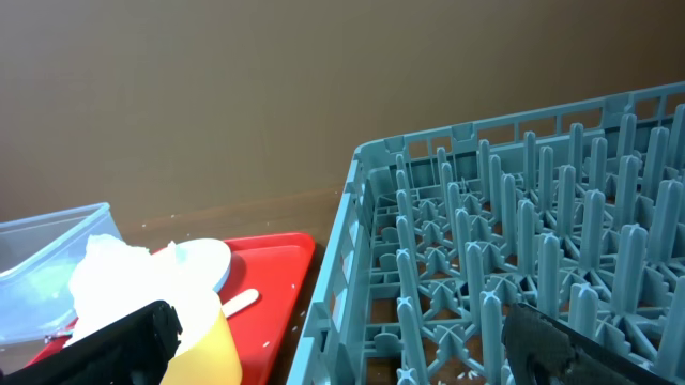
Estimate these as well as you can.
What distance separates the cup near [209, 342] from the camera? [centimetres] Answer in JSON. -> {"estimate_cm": 25}
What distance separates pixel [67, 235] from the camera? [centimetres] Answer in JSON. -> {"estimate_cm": 47}
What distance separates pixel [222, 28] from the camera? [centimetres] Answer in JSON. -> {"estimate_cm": 56}
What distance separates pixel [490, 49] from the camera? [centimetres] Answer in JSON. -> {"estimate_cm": 52}
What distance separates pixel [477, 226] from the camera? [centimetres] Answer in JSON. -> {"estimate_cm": 39}
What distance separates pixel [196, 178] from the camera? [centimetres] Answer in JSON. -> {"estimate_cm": 69}
